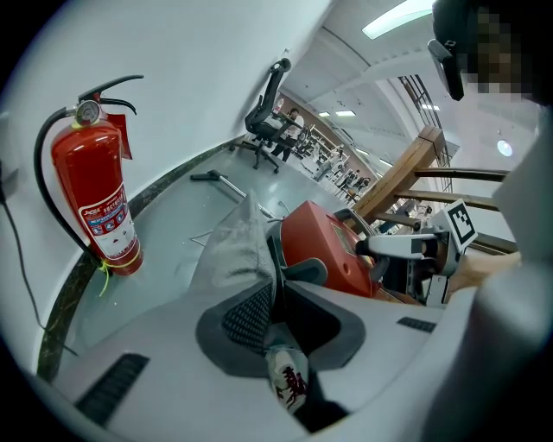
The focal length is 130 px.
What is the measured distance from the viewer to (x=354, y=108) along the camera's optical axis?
9.916 feet

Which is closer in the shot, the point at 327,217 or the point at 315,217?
the point at 315,217

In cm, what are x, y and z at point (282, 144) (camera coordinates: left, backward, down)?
(-7.7, -134.8, -83.0)

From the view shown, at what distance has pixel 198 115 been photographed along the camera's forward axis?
1.580ft

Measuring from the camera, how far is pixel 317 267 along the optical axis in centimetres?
10.9

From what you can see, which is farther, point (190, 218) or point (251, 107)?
point (251, 107)

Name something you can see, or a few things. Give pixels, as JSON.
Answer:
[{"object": "grey cloth dust bag", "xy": [238, 246]}]

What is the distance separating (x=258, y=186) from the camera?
1140 millimetres

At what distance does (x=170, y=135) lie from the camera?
15.06 inches

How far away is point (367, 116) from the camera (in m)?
2.948

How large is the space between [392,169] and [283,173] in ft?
4.623

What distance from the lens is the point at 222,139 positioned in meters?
1.075

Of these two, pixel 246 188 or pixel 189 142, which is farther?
pixel 246 188

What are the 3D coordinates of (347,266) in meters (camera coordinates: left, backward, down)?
(-0.085, -0.137, 0.057)

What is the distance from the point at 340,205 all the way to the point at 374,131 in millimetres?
3380

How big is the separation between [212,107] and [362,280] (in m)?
0.936

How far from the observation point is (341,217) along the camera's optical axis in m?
0.247

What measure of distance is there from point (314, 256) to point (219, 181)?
2.812 feet
